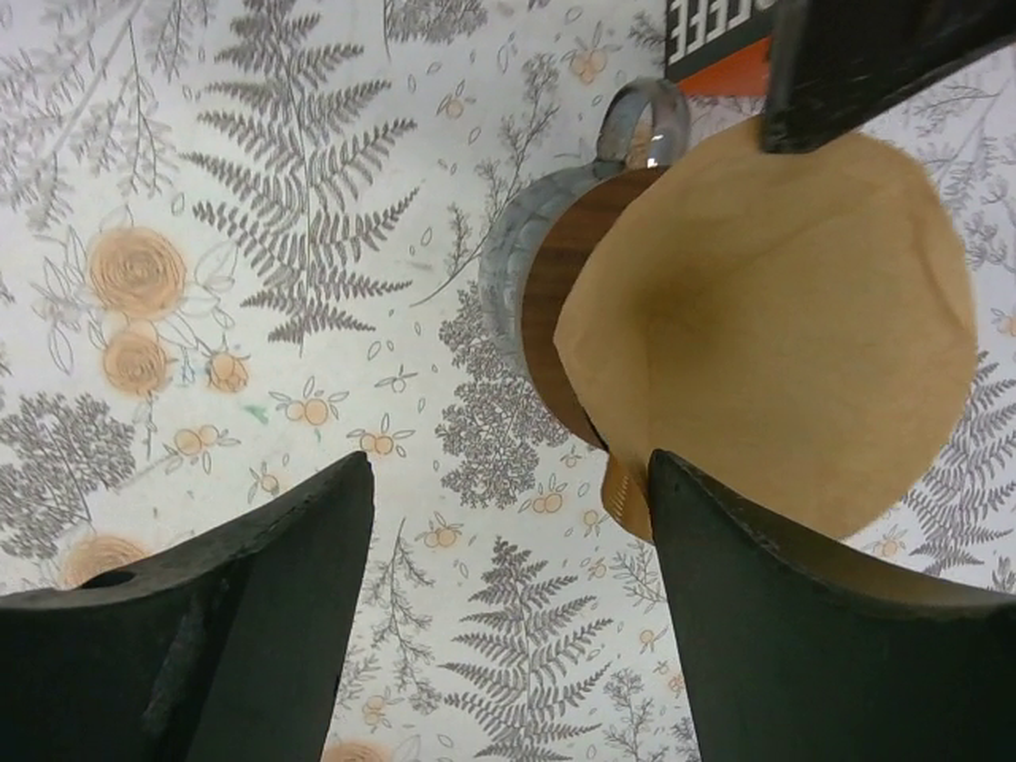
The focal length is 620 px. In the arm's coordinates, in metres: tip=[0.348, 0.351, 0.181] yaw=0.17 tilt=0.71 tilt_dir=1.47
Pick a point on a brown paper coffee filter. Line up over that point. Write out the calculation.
Brown paper coffee filter: pixel (767, 324)
Spot straight below the gripper: (435, 365)
Offset right in the image ≈ 0.087 m
Offset up in the image ≈ 0.030 m
Image right, in the arm's axes = (cos(yaw), sin(yaw)) = (cos(0.17), sin(0.17)) = (0.986, 0.169)
Image up, in the arm's axes = (-sin(yaw), cos(yaw)) = (-0.169, 0.986)
Move = offset right · image right + offset up · image up = 0.087 · (0.986, 0.169) + 0.030 · (-0.169, 0.986) = (0.081, 0.044) m
Goal = tip + move = (0.348, 0.351) + (0.081, 0.044) = (0.429, 0.395) m
Length of the move = √(0.081² + 0.044²) = 0.092 m
Lined up before moving (within 0.02 m)? 0.092 ≥ 0.02, so no
